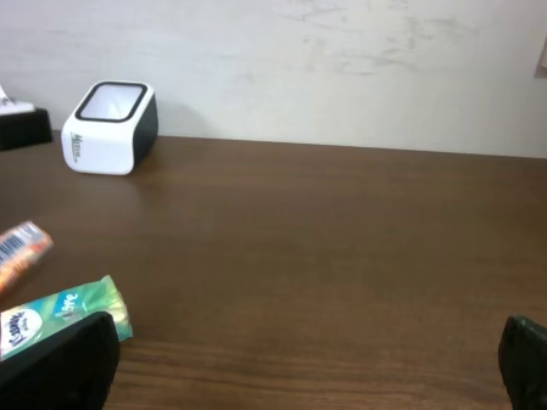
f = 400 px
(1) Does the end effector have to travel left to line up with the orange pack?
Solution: Yes
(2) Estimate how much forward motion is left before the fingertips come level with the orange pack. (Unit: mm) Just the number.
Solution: 187
